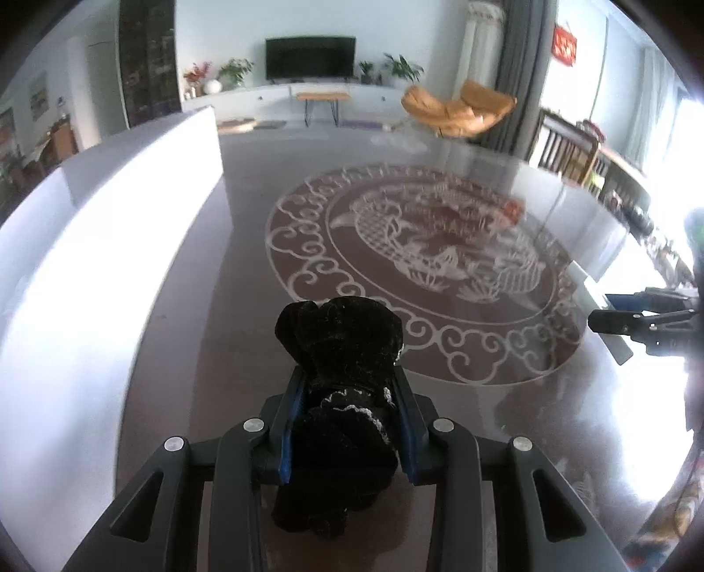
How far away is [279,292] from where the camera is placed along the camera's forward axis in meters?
0.195

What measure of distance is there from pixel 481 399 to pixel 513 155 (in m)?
2.721

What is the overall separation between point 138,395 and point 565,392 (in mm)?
312

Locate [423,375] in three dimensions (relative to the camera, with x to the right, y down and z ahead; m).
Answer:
(0.049, 0.045, 0.162)

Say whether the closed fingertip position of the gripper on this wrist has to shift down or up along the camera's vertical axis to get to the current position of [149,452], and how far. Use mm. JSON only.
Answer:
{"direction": "down", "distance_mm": 55}

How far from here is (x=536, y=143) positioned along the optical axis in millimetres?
1645

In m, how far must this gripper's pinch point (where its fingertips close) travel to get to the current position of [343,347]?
0.016

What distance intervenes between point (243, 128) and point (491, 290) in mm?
2619

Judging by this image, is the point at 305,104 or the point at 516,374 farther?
the point at 305,104

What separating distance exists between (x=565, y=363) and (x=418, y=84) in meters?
3.050

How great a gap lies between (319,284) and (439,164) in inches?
13.13

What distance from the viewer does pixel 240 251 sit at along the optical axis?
22.2cm

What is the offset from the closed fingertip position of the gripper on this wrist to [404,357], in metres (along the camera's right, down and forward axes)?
(0.038, -0.001, 0.039)

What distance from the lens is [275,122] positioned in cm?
216.1

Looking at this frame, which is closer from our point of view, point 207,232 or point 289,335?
point 289,335

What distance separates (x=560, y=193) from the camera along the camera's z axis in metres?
0.424

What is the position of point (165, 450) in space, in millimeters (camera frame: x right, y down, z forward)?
(-54, 44, 59)

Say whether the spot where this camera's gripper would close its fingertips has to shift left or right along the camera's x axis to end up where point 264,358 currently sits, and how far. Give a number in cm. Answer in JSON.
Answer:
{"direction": "left", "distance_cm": 5.0}

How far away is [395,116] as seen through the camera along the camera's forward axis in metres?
2.236

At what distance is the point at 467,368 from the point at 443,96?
123.61 inches

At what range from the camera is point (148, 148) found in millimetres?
139

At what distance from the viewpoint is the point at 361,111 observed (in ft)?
7.233

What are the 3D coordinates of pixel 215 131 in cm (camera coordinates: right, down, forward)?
(-16.7, -22.3, 26.9)

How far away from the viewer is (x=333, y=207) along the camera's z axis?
272 millimetres

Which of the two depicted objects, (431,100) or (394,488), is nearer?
(394,488)

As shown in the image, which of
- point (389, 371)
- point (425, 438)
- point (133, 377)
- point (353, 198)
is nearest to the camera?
point (425, 438)

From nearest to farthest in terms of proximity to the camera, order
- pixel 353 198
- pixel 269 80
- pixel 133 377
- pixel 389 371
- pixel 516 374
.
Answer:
1. pixel 389 371
2. pixel 133 377
3. pixel 516 374
4. pixel 353 198
5. pixel 269 80
